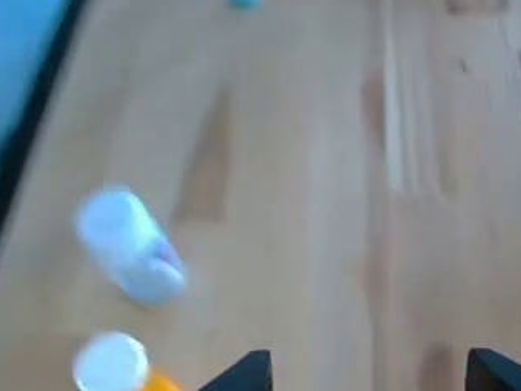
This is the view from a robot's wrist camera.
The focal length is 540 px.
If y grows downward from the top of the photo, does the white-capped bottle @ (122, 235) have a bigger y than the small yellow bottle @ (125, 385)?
No.
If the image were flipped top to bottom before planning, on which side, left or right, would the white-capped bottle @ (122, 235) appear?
Left.
